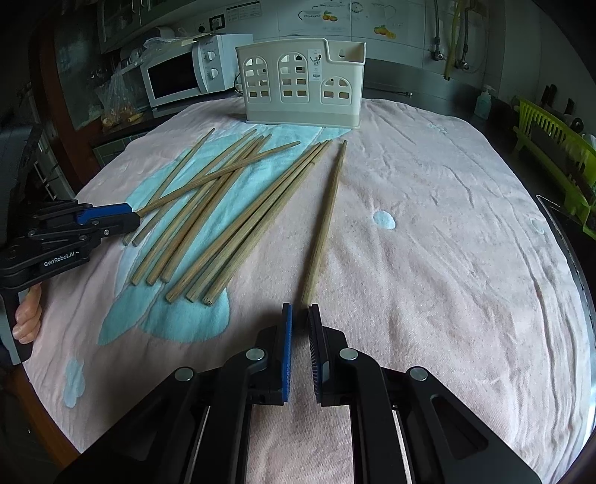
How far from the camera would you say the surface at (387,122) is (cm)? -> 33.2 centimeters
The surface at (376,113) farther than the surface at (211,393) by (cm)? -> 30.5 centimeters
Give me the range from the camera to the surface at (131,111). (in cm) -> 75.3 centimeters
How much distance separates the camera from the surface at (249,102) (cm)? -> 31.5 centimeters
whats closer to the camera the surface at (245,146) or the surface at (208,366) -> the surface at (208,366)
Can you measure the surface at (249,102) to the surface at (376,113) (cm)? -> 23.9 centimeters
